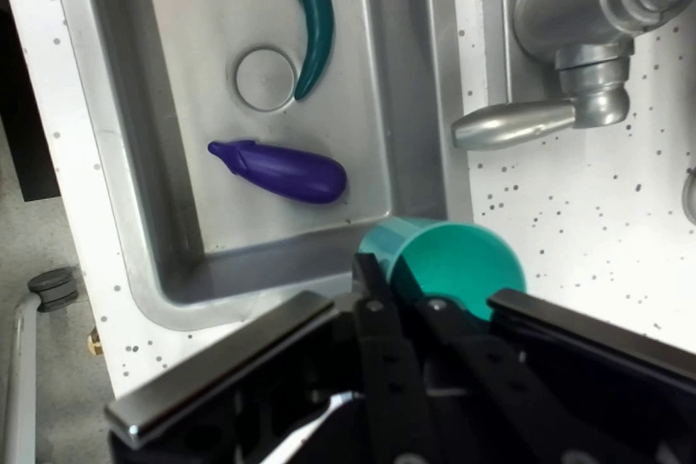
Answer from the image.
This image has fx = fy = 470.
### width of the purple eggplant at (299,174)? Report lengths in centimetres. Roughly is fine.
About 3cm.

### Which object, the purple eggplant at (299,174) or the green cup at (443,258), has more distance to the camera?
The purple eggplant is further away.

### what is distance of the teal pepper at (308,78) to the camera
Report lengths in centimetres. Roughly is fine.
27cm or so.

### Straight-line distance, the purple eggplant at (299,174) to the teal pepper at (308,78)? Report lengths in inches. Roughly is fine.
I get 2in.

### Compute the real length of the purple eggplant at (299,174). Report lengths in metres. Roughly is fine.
0.08m.

